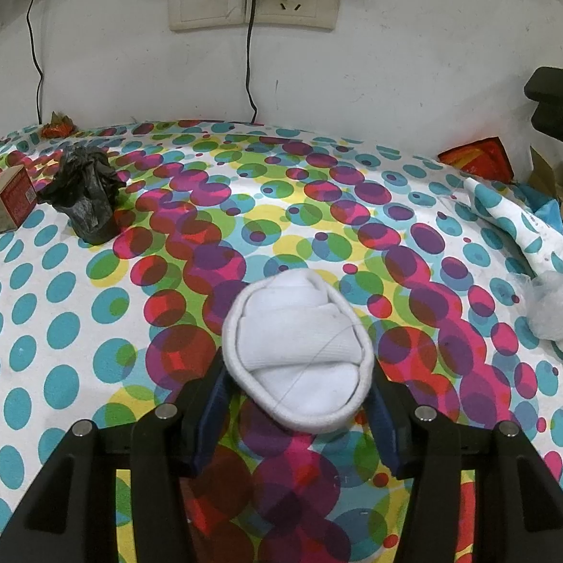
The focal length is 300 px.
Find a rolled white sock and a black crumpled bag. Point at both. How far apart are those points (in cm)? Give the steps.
Rolled white sock: at (297, 353), depth ≈ 8.9 cm
Black crumpled bag: at (86, 195), depth ≈ 15.6 cm
Difference across the image ≈ 16.0 cm
Depth difference = 15.6 - 8.9 = 6.7 cm
Straight-line distance = √(difference across the image² + depth difference²) = √(16.0² + 6.7²) = 17.3 cm
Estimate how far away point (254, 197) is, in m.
0.21
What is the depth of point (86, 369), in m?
0.12
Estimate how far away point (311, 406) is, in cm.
8.5
